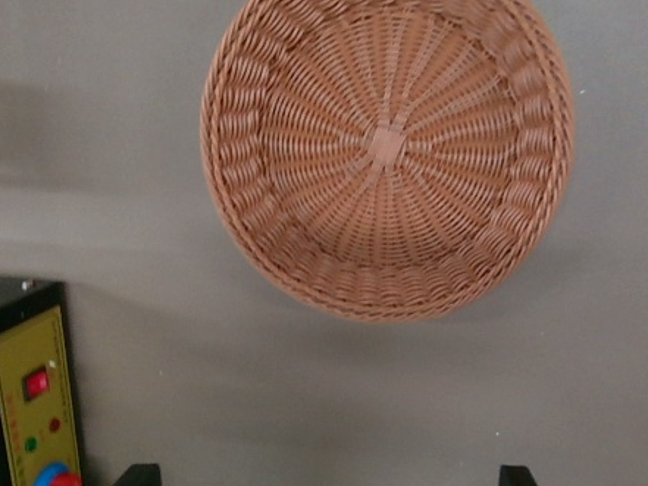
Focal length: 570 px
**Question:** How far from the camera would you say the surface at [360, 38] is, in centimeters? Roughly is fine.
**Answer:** 48

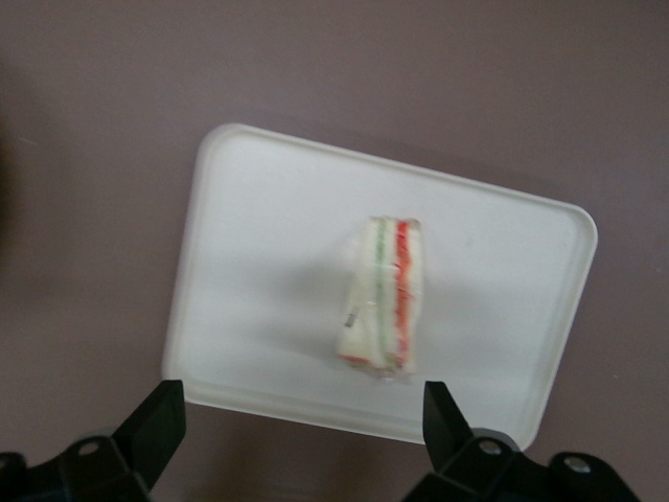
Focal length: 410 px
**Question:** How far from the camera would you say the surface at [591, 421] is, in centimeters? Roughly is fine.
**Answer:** 42

